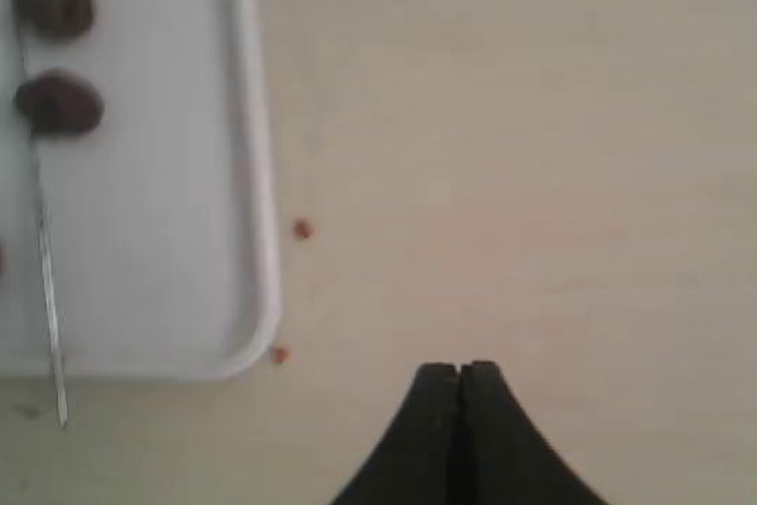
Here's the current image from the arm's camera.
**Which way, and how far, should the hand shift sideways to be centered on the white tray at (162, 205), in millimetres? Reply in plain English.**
Centering the tool tip on the white tray at (162, 205) calls for a sideways translation of 114 millimetres to the left.

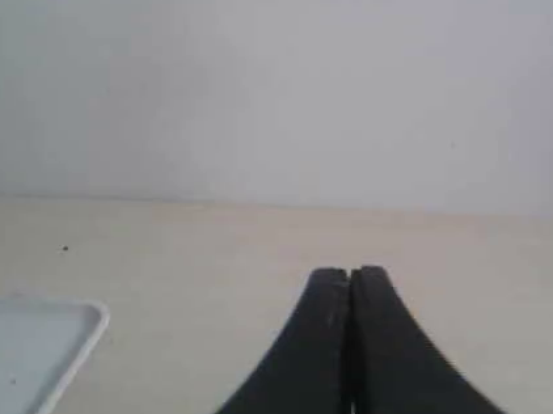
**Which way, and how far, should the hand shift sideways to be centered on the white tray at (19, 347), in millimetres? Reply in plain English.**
Centering the tool tip on the white tray at (19, 347) calls for a sideways translation of 229 millimetres to the left.

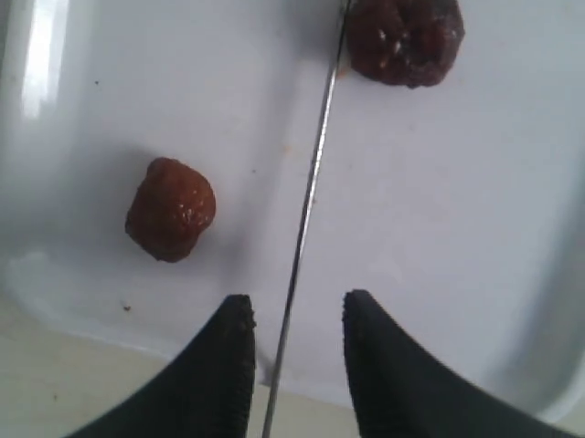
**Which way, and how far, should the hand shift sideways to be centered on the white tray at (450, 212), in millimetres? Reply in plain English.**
Centering the tool tip on the white tray at (450, 212) calls for a sideways translation of 49 millimetres to the right.

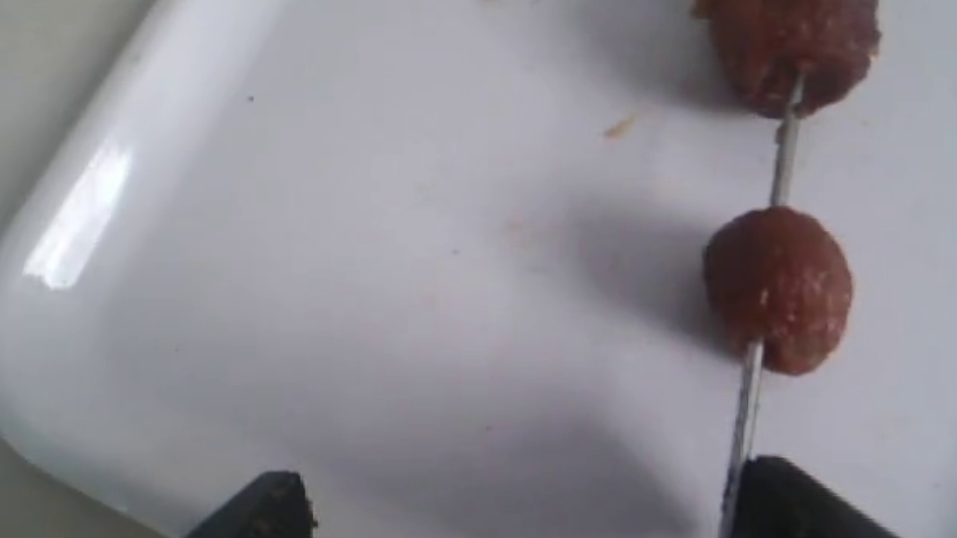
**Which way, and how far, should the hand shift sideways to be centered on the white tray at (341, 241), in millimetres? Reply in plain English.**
Centering the tool tip on the white tray at (341, 241) calls for a sideways translation of 34 millimetres to the left.

